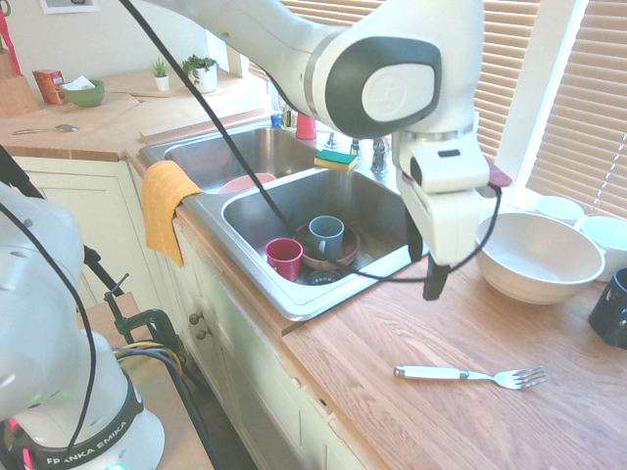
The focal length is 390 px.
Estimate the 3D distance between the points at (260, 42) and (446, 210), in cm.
24.5
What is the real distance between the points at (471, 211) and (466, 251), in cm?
4.2
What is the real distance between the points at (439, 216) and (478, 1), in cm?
18.9
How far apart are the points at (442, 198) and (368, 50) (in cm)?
15.2
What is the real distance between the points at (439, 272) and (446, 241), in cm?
8.6
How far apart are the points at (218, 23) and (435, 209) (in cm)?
26.5
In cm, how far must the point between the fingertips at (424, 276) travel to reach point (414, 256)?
4.1
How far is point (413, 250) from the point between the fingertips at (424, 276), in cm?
4.4
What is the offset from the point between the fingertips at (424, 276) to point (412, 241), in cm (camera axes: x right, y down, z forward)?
-1.2, -4.8, 1.7
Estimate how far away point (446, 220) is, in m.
0.373
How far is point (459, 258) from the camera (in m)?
0.391
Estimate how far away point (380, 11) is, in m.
0.335
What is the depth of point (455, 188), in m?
0.364
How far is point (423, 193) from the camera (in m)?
0.386
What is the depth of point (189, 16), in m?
0.335
